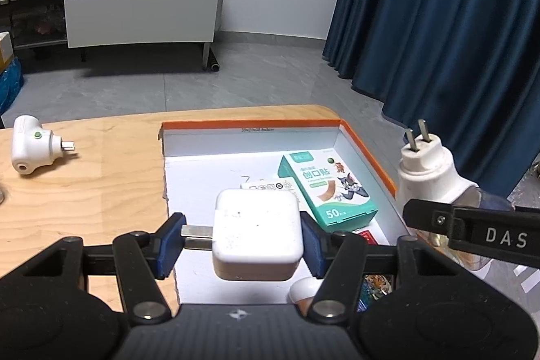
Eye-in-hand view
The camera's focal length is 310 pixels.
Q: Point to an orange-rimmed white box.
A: 207,170
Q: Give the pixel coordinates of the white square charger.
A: 257,238
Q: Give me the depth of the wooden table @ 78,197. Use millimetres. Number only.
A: 285
